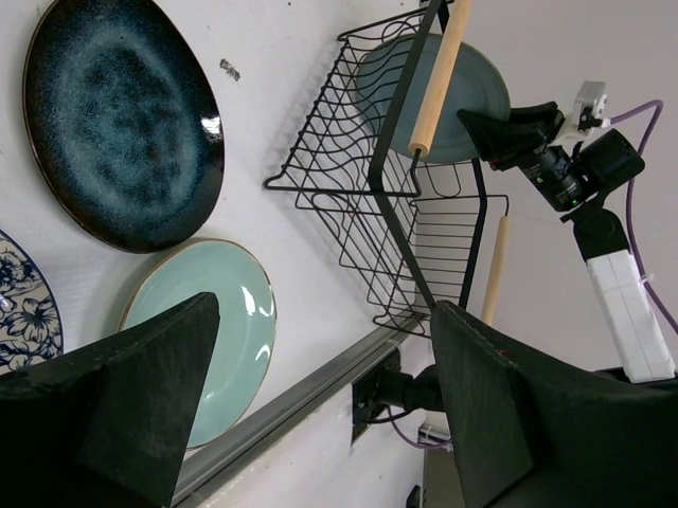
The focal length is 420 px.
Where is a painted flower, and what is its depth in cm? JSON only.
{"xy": [36, 322], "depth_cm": 27.0}
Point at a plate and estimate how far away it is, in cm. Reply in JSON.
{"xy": [123, 121], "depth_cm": 32.1}
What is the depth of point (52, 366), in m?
0.08
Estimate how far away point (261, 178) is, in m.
0.47
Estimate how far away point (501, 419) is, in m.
0.08
